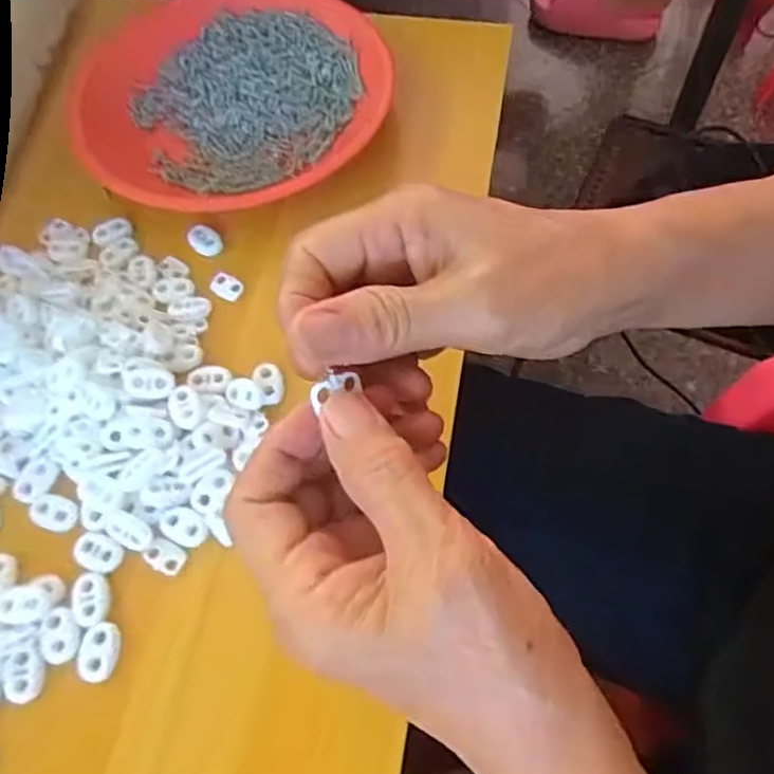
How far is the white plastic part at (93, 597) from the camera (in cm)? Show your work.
Opposite edges: (88, 572), (88, 629)
Actual size ≈ 2.4 cm
Size in pixels = 629 - 572 = 57 px
Focal length ≈ 660 px
Distance from the camera = focal length · actual size / size in pixels = 660 · 2.4 / 57 = 27.8 cm
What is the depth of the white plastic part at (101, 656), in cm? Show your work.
Opposite edges: (109, 621), (88, 683)
Actual size ≈ 2.7 cm
Size in pixels = √((109 - 88)² + (683 - 621)²) = 65 px
Distance from the camera = focal length · actual size / size in pixels = 660 · 2.7 / 65 = 27.4 cm
